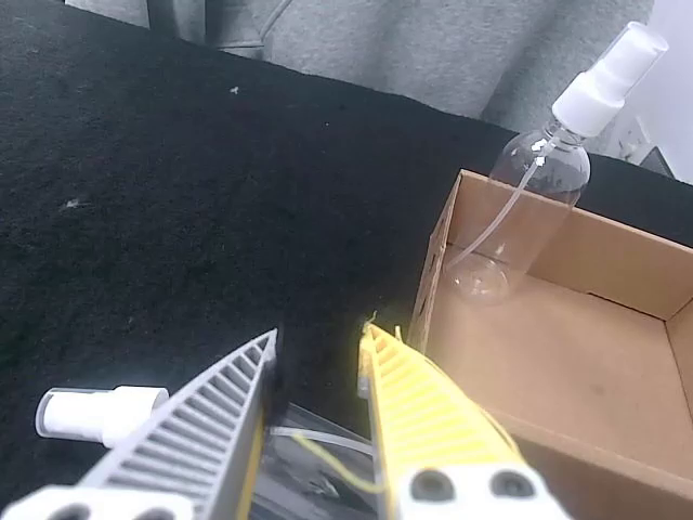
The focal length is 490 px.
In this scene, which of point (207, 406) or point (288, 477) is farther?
point (288, 477)

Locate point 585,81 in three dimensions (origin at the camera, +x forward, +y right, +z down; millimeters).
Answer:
(207, 104, -72)

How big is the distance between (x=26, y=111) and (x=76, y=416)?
0.861ft

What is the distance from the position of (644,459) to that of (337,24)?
48.6 centimetres

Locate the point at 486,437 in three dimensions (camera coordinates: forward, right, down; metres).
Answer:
(0.089, 0.027, 0.033)

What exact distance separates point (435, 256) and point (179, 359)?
0.139 m

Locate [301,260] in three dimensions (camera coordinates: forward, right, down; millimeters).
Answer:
(297, -21, 4)

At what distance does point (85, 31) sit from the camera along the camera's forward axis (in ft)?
1.451

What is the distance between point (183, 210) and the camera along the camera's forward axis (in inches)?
12.18

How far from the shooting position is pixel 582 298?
0.999 ft

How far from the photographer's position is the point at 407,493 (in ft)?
0.248

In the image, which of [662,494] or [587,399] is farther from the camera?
[587,399]

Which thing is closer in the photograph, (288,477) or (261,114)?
(288,477)

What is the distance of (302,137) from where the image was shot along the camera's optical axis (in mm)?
391

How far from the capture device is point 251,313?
0.263 m

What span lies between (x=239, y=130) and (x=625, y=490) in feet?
1.074

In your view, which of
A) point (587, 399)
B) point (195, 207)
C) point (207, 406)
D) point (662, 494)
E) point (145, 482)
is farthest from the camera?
point (195, 207)

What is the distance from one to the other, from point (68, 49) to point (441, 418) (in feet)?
1.491

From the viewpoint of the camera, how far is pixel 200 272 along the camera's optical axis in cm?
27.6

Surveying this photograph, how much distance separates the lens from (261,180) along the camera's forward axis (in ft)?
1.128

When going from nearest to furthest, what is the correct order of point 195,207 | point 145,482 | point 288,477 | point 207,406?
point 145,482 < point 207,406 < point 288,477 < point 195,207

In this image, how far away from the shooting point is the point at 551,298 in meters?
0.300

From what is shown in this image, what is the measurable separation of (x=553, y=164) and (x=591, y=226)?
6.8 cm
